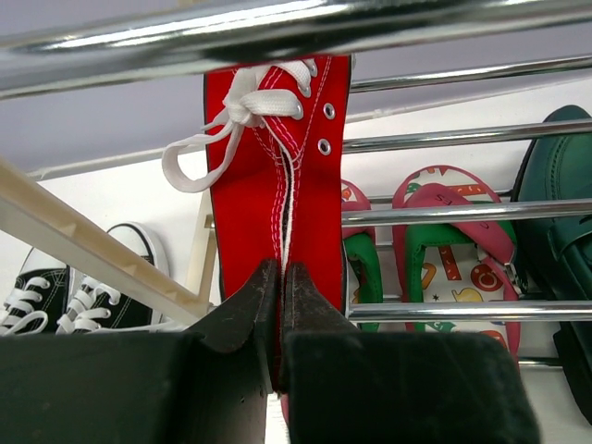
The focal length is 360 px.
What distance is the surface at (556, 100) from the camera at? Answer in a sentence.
The z-distance from the camera to the surface at (556, 100) is 0.457 meters.
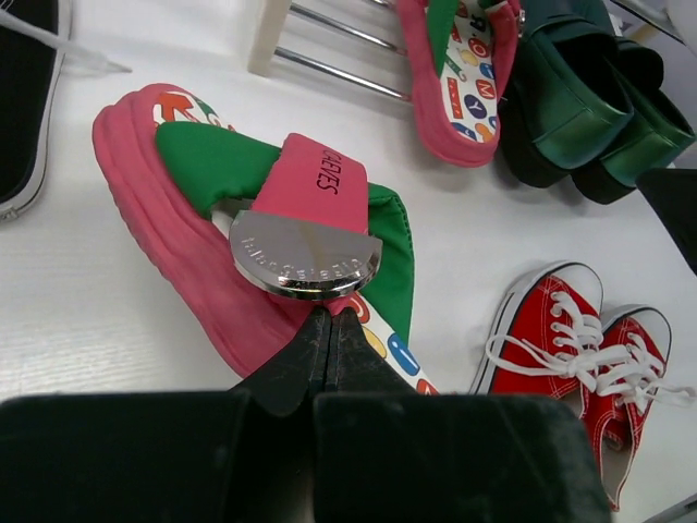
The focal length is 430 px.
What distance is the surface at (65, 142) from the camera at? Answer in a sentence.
The z-distance from the camera to the surface at (65, 142) is 0.294 meters.
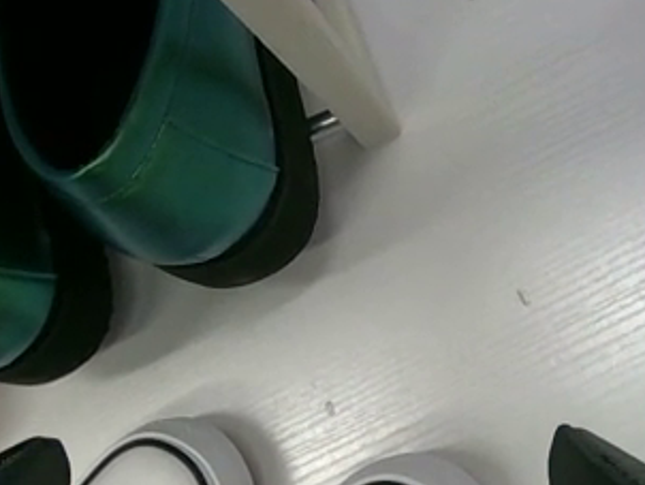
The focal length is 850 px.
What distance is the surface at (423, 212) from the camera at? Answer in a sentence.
The z-distance from the camera to the surface at (423, 212) is 0.353 meters.
